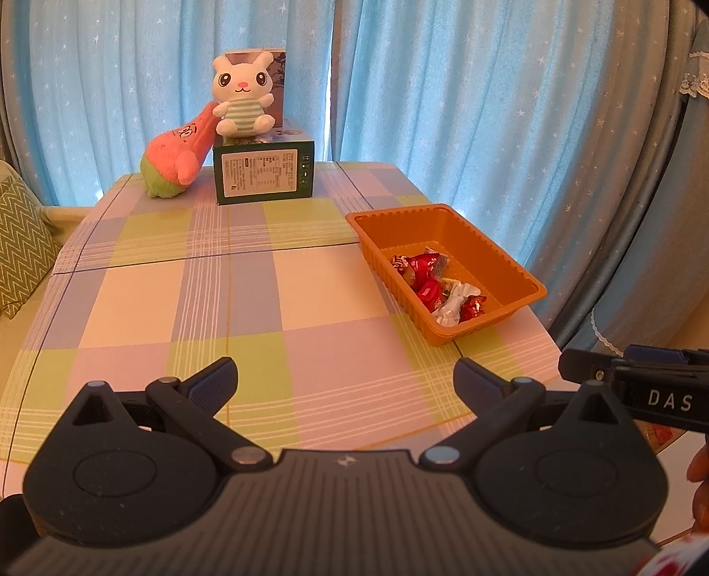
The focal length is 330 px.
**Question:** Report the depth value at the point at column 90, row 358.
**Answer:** 32.4 cm.

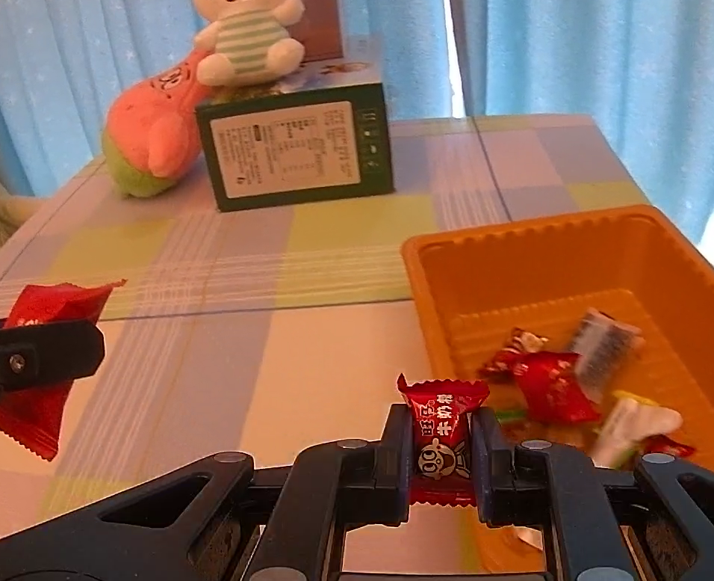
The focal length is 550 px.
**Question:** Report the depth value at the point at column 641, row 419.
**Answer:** 29.6 cm.

